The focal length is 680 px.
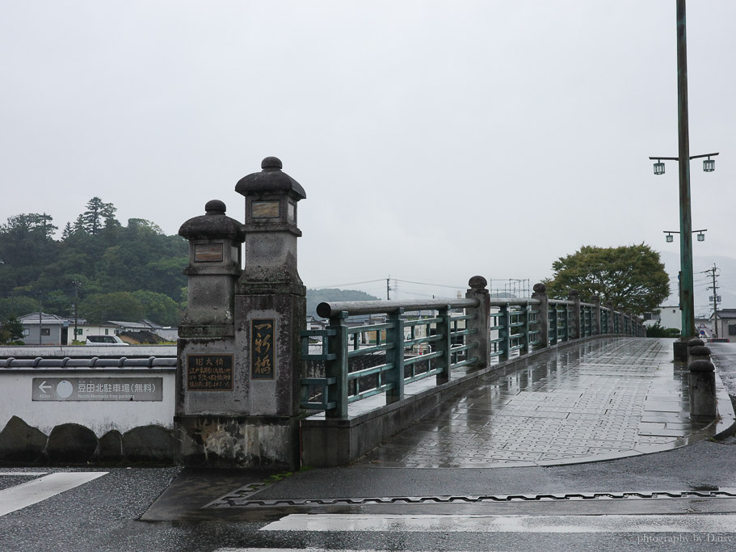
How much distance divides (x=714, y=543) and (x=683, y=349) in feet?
38.8

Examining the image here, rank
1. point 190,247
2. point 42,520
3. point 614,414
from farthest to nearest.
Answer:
point 614,414 > point 190,247 > point 42,520

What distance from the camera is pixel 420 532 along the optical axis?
14.4 feet

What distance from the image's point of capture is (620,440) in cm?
718

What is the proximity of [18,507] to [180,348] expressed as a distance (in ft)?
6.95

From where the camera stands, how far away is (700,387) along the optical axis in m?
8.24

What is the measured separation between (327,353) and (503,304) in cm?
715

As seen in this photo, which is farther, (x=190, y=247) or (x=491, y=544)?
(x=190, y=247)

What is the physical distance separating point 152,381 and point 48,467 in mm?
1332

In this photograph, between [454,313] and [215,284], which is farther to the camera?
[454,313]

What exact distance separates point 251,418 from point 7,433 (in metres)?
2.76

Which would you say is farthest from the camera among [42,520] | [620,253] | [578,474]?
[620,253]

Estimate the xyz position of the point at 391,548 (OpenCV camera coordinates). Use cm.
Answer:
(14, 163, 409)

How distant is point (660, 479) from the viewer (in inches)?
225

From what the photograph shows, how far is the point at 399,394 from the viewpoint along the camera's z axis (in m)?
7.93

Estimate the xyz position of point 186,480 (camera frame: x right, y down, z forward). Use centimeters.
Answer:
(-165, 186, 619)

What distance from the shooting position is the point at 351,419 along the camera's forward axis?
21.7ft

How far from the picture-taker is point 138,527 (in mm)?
4745

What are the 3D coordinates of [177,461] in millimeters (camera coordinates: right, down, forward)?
(-1908, 1860, 6805)

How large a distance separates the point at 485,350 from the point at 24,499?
27.2ft

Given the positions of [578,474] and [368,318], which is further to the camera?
[368,318]

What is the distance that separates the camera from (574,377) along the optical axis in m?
12.2

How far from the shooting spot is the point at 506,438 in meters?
7.40
